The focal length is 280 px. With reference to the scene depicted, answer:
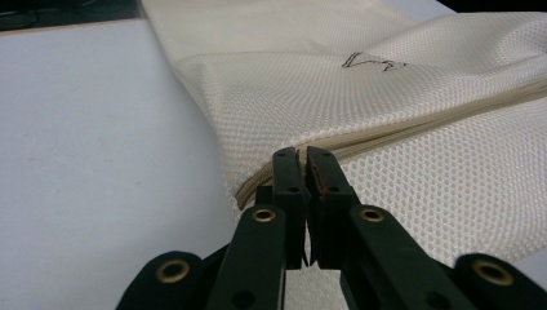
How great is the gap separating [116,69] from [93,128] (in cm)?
8.1

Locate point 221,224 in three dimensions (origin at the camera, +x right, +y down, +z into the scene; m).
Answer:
(-0.036, 0.050, 0.200)

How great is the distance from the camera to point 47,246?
173 millimetres

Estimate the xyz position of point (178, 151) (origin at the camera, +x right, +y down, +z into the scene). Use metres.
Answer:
(-0.078, -0.002, 0.232)

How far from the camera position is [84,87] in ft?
0.846

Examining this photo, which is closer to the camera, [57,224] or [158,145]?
[57,224]

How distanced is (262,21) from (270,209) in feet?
1.210

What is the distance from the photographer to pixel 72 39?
297mm

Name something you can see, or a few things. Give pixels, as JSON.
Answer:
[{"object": "zip", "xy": [412, 127]}]

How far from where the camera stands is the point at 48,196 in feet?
0.628

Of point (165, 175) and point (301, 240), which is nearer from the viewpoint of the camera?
point (301, 240)

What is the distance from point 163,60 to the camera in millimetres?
300

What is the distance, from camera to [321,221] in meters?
0.080

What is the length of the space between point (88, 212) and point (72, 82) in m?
0.143

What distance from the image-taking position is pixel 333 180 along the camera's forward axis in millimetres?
85

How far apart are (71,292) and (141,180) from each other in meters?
0.080

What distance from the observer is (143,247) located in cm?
18.2
